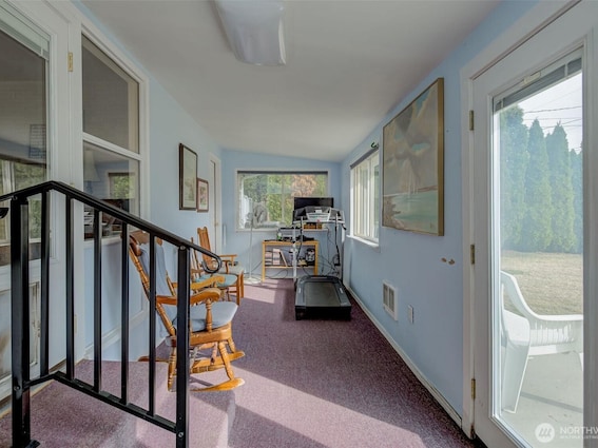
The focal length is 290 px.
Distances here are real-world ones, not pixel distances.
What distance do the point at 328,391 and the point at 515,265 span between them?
4.47 feet

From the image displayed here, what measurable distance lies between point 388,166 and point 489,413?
189 cm

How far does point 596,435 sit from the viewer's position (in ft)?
3.12

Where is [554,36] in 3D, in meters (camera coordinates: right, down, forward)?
(0.92, -0.68, 1.07)

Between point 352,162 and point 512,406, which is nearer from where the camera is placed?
point 512,406

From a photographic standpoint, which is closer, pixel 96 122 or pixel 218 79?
pixel 96 122

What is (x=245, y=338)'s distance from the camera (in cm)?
275

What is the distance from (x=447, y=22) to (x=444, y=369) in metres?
1.94

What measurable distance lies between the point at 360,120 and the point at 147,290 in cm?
247

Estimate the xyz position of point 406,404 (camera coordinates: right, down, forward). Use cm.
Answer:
(67, 112, 182)

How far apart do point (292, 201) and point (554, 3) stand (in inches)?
179

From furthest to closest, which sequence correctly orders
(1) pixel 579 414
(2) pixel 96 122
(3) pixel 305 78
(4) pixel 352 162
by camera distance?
(4) pixel 352 162 → (3) pixel 305 78 → (2) pixel 96 122 → (1) pixel 579 414

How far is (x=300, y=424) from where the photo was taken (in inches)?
64.5

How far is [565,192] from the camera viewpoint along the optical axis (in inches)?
42.8

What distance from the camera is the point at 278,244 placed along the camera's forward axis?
5.12 m

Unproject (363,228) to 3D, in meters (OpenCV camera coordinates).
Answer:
(0.94, 0.06, 4.28)

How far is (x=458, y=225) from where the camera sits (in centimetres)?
165

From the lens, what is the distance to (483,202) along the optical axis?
1455 mm

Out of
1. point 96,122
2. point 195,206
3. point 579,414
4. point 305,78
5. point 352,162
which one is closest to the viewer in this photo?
point 579,414

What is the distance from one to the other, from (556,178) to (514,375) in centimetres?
91

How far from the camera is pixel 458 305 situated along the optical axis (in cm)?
167

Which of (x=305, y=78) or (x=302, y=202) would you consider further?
(x=302, y=202)

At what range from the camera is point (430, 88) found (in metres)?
1.88
